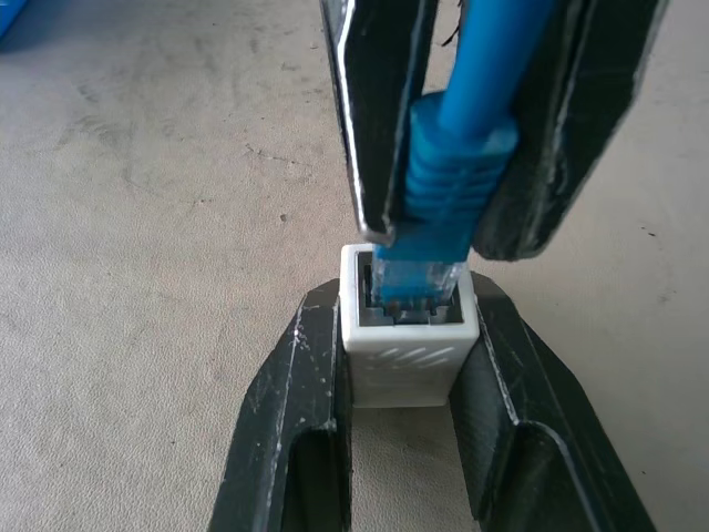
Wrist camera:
From where this photo was taken, how far away is the point at (205, 361)?
about 93 millimeters

What depth does the camera see the point at (224, 422) at?
about 86 millimeters

How far does the camera sit from the point at (32, 176)?
about 120 millimeters

